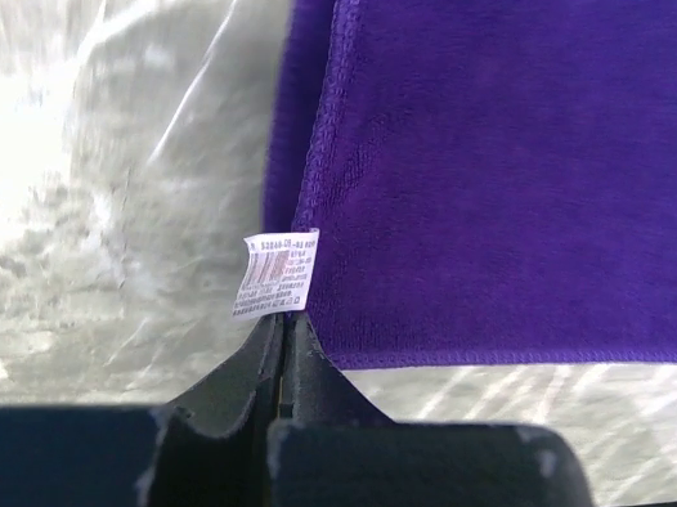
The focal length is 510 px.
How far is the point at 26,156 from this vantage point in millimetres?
140

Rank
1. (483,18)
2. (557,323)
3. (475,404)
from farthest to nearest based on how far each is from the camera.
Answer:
(475,404) → (557,323) → (483,18)

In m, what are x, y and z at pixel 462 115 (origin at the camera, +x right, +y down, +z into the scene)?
(0.040, -0.045, 0.167)

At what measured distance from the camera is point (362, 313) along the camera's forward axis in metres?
0.17

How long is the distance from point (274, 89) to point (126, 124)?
4.6cm

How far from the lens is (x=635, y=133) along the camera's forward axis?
19.8cm

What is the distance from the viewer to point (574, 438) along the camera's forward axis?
0.31m

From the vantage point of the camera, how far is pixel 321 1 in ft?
0.48

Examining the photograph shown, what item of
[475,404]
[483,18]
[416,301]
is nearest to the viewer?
[483,18]

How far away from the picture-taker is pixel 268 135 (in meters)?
0.16

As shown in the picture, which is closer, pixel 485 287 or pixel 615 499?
pixel 485 287

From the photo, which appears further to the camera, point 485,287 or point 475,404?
point 475,404

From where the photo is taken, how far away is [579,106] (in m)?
0.18

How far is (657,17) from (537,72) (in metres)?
0.05

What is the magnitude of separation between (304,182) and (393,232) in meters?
0.03

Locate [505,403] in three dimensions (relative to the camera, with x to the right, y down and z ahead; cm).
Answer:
(8.7, 7.9, 26.8)

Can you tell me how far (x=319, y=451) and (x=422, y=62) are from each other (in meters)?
0.14

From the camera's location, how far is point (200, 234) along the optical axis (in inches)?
6.64

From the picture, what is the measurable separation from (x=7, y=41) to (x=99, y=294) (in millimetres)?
80

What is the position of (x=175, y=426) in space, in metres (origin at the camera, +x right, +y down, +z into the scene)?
(-0.013, 0.014, 0.039)

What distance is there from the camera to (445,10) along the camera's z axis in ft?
0.50

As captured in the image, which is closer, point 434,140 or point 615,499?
point 434,140

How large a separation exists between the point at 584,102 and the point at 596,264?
0.223 ft
